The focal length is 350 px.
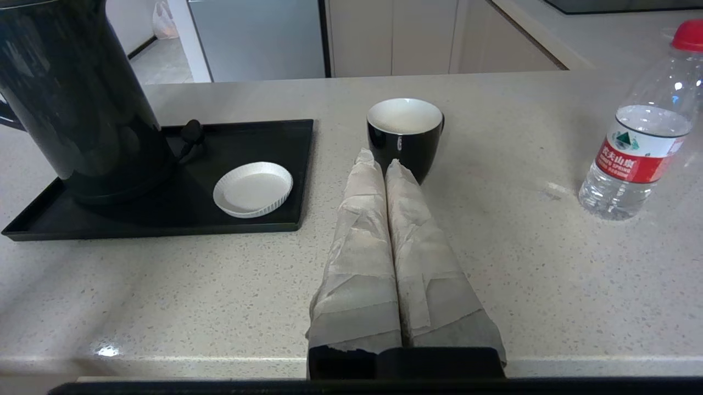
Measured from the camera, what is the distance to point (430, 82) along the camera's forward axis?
65.5 centimetres

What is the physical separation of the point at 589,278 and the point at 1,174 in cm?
72.6

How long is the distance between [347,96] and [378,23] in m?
1.15

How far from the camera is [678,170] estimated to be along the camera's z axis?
18.17 inches

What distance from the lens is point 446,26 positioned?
5.236 feet

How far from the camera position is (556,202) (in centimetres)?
42.8

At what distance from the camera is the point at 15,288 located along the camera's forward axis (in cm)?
34.2

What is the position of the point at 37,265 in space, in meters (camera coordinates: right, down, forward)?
(-0.330, 0.069, 0.363)

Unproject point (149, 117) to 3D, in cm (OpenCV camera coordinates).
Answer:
(-26.4, -10.5, 45.1)

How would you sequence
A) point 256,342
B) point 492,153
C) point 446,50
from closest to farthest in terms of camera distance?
point 256,342 → point 492,153 → point 446,50

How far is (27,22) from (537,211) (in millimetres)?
559

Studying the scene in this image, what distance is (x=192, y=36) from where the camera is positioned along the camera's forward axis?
1.57m

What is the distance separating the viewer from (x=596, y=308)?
329 millimetres

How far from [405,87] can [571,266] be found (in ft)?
1.34

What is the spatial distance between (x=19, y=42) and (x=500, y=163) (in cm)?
54.9

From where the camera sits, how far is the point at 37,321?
0.32m

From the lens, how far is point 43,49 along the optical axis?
1.127 feet

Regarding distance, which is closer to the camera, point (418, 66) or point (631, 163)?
point (631, 163)

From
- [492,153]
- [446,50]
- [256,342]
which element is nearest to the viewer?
[256,342]

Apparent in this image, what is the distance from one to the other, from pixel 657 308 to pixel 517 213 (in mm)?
152

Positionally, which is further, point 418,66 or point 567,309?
point 418,66

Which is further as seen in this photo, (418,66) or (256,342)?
(418,66)

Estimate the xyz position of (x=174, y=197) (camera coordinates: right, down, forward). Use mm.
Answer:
(-226, -2, 443)
